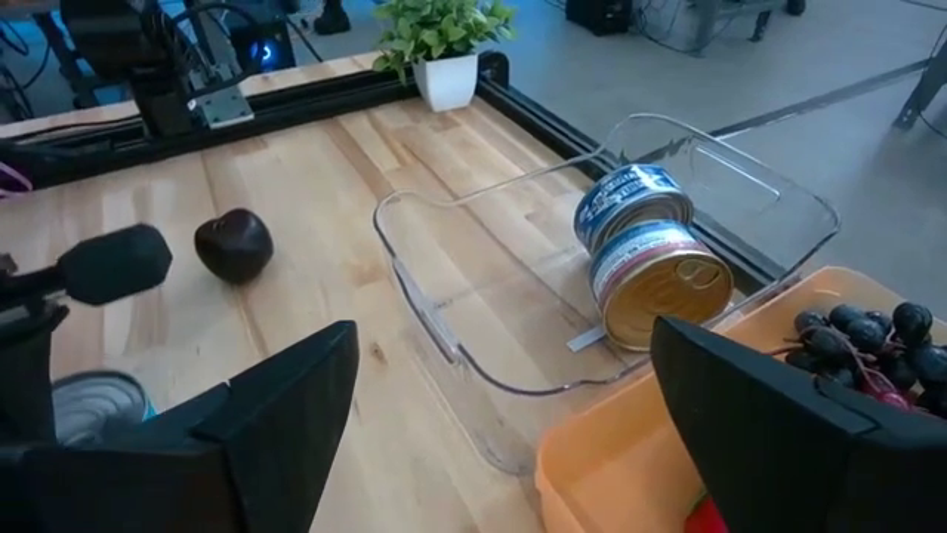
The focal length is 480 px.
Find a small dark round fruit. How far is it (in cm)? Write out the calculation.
Position in the image: (912, 317)
Opposite edges: (912, 304), (912, 345)
Size in pixels = 345 − 304 = 41 px
Real size ≈ 2.3 cm
Depth = focal length × real size / size in pixels = 480 × 2.3 / 41 = 26.9 cm
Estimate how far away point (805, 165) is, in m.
2.105
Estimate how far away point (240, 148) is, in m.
0.552
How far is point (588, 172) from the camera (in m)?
0.506
